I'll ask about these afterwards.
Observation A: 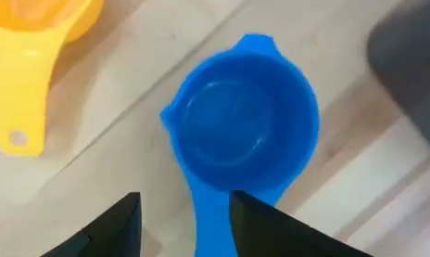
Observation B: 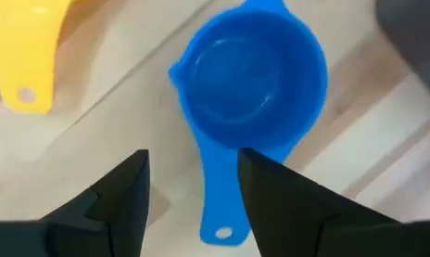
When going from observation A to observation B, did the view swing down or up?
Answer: Down.
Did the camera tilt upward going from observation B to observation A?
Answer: Yes.
